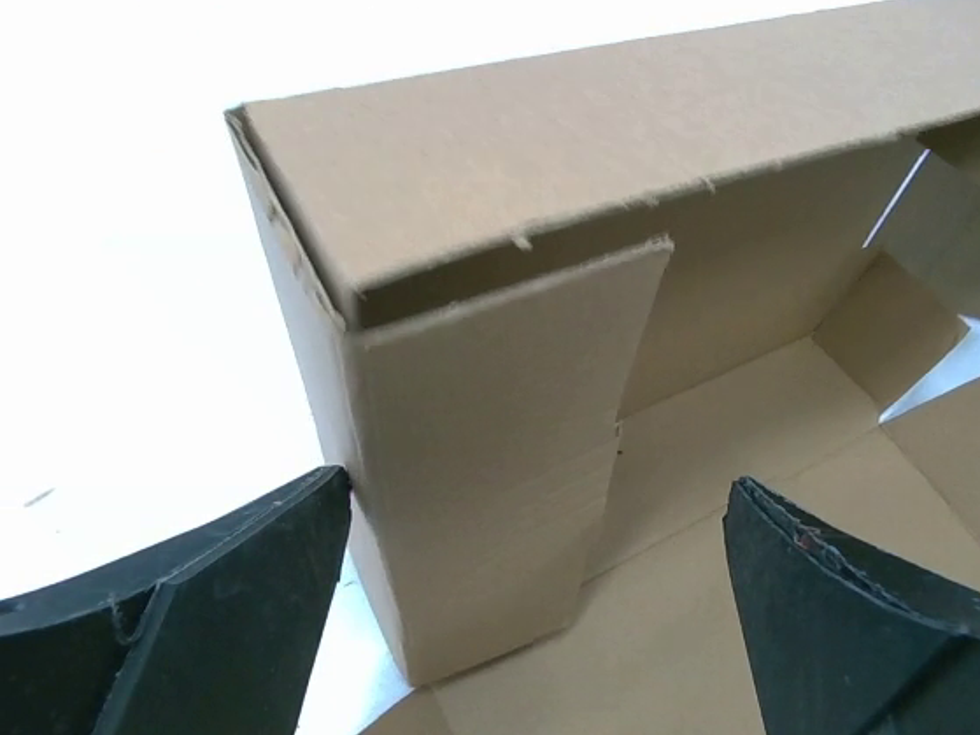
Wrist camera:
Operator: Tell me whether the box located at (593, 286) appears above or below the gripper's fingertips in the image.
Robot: above
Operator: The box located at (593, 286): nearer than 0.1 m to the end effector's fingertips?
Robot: yes
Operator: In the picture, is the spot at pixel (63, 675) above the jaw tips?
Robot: no
